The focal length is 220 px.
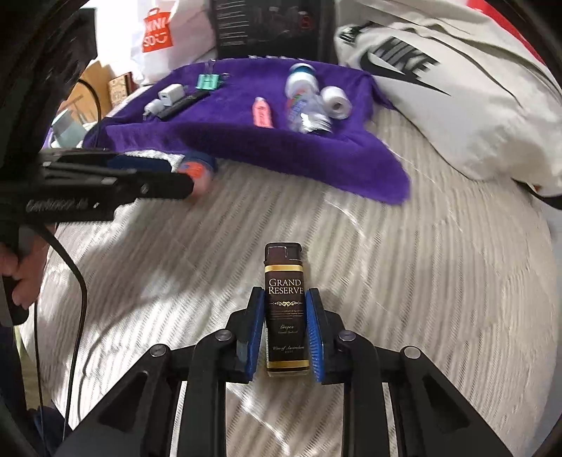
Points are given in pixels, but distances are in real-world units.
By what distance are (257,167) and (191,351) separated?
0.492ft

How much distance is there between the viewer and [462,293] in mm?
120

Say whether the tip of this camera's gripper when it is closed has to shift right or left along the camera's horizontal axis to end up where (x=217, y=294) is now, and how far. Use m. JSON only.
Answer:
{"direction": "left", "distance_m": 0.044}

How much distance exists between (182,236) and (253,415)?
0.132 metres

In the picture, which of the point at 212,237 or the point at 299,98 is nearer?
the point at 212,237

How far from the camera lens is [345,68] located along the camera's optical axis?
0.737 ft

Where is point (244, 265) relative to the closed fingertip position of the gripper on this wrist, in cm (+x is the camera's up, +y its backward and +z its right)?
(1.9, -0.8, -2.7)

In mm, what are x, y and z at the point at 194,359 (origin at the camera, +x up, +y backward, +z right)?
(-42, -62, -32)

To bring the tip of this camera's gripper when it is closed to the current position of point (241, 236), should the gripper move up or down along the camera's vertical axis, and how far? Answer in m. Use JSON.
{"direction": "up", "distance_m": 0.038}

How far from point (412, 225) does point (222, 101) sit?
264 millimetres

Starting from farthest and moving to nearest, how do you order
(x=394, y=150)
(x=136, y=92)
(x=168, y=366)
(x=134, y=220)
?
(x=136, y=92) > (x=394, y=150) > (x=134, y=220) > (x=168, y=366)

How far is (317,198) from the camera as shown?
160mm

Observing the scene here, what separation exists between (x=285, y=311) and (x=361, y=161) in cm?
11.0

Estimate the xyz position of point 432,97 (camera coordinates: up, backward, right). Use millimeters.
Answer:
(151, -153, 157)

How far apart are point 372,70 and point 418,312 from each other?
28.7 cm

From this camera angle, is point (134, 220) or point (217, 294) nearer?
point (217, 294)

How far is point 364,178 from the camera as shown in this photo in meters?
0.147

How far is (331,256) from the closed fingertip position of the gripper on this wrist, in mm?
39

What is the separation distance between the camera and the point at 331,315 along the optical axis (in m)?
0.095

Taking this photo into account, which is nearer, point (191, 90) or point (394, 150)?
point (394, 150)

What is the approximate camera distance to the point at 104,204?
2.73 inches

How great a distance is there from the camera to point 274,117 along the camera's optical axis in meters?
0.208

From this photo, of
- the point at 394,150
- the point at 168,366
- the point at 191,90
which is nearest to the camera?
the point at 168,366

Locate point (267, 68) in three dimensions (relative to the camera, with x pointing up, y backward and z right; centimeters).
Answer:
(26.1, -25.5, -2.7)

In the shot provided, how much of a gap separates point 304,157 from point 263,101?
0.380 feet

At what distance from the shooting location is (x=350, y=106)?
0.625ft

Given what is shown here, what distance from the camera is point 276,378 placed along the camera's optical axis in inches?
4.10
